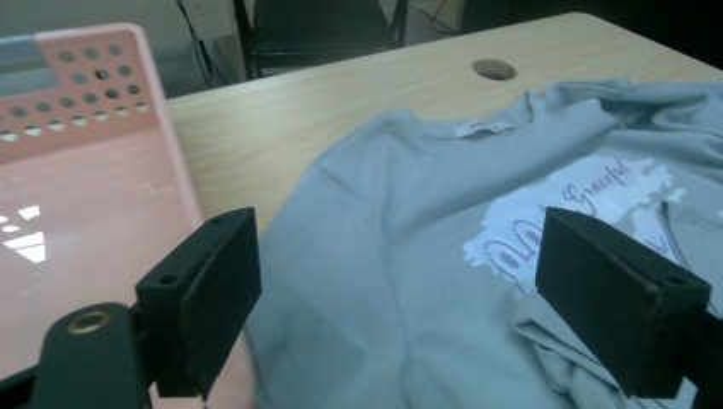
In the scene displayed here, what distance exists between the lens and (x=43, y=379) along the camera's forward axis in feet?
0.162

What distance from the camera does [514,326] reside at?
20.3 cm

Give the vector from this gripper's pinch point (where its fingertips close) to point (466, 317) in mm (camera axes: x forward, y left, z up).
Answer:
(98, -50, -57)

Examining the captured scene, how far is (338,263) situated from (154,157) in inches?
7.11

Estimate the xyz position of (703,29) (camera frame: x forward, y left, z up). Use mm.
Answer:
(787, -728, 374)

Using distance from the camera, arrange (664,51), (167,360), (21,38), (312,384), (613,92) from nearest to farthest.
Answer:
(167,360) < (312,384) < (21,38) < (613,92) < (664,51)

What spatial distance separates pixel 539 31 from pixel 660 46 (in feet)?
0.494

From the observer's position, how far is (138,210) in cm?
26.1

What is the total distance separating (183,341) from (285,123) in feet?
0.957

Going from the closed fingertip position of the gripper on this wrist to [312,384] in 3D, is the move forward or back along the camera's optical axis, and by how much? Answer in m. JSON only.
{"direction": "forward", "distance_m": 0.075}

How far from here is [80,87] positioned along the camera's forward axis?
277mm

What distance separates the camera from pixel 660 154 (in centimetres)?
31.1

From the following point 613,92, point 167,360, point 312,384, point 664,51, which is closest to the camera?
point 167,360

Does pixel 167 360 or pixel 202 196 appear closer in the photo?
pixel 167 360

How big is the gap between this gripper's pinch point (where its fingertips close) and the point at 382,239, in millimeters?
139

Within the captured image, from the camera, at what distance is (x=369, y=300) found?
0.221 m

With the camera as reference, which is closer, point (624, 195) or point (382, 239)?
point (382, 239)

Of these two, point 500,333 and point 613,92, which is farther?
point 613,92

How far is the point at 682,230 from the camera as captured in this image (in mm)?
259

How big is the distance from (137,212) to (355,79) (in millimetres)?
245

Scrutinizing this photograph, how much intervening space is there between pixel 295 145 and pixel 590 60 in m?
0.375

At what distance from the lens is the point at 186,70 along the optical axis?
1654mm

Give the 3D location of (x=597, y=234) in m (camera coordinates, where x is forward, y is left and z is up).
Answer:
(0.078, -0.050, -0.006)

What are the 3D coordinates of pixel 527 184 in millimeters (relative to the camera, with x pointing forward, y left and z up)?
(288, -129, 16)

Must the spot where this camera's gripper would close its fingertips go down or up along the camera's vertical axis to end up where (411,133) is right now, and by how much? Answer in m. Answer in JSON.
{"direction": "up", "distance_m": 0.071}

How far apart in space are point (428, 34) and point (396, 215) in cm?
197.3

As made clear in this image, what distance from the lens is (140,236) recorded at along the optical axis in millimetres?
246
